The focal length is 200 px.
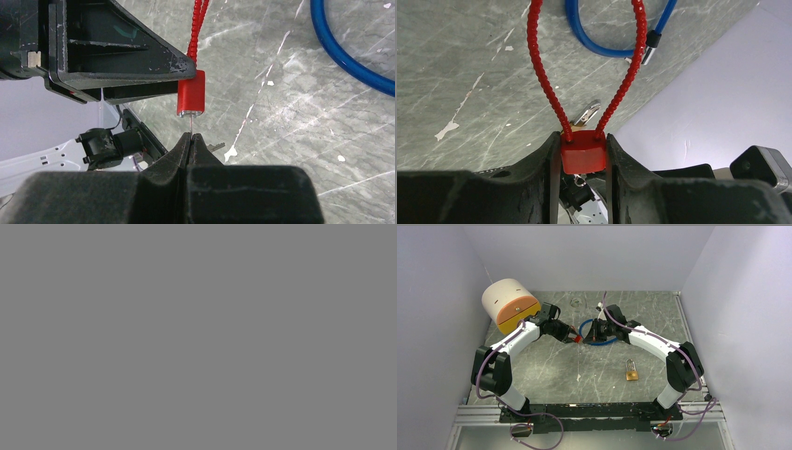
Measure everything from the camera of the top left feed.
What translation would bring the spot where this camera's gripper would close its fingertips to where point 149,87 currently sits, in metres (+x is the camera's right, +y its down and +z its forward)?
(-0.038, -0.039, 0.024)

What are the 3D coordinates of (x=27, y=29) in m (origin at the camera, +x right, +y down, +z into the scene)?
(-0.102, -0.048, 0.117)

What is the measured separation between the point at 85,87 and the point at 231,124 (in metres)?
0.221

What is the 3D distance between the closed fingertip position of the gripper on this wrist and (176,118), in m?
0.270

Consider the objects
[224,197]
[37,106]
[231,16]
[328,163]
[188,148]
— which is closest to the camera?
[224,197]

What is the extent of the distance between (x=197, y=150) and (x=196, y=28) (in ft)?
0.293

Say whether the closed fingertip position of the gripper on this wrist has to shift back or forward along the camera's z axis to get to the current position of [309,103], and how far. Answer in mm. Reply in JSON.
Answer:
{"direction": "forward", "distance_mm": 77}

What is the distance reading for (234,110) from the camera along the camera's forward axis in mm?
304

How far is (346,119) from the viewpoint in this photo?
0.203m

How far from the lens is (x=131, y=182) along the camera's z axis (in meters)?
0.033

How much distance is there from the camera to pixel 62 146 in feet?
1.331

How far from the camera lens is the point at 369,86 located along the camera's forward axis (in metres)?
0.185

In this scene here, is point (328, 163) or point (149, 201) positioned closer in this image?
point (149, 201)

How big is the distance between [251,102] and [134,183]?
10.24 inches

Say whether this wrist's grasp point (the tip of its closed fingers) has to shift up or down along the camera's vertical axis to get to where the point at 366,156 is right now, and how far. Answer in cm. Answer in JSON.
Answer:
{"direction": "down", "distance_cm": 2.6}

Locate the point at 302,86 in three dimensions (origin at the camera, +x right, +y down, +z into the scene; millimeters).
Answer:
(115, -28, 228)

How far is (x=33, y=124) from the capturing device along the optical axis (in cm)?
61.8

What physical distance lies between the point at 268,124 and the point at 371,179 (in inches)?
4.59

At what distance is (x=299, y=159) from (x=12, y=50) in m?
0.288

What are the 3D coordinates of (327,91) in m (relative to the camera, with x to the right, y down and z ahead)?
(0.132, -0.020, 0.211)

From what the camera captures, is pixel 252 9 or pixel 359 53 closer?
pixel 359 53

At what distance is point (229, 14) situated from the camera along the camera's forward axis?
0.906ft

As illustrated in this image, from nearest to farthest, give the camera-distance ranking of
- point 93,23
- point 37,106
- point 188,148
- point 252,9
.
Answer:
point 188,148 < point 93,23 < point 252,9 < point 37,106

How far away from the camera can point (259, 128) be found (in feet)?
0.914

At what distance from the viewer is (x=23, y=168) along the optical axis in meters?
0.347

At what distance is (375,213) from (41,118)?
2.625 ft
